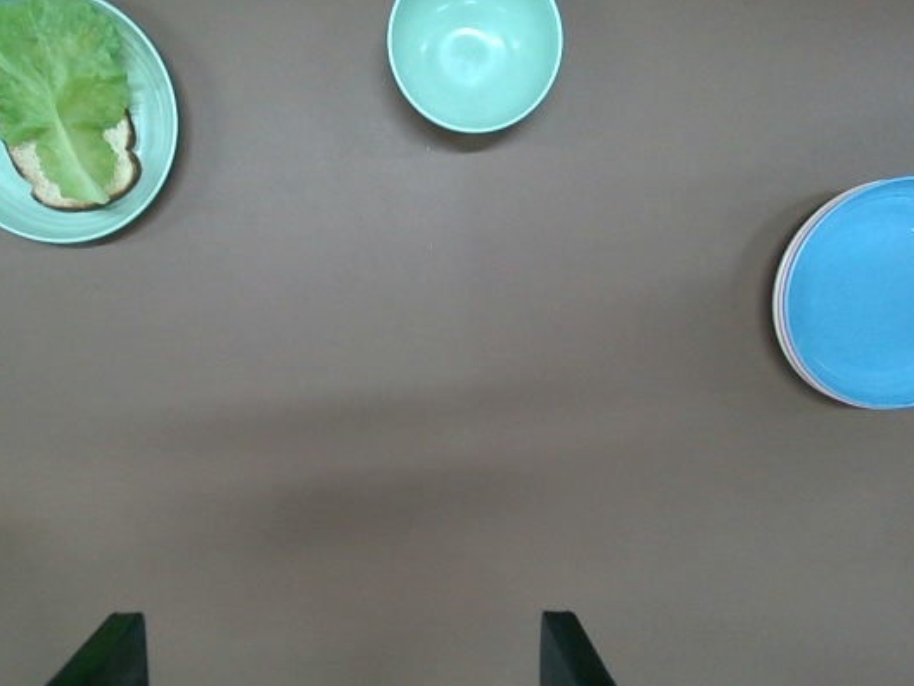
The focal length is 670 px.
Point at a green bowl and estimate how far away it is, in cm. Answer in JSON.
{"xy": [477, 40], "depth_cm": 54.9}
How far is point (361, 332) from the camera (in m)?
0.595
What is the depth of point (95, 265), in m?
0.580
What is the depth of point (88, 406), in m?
0.599
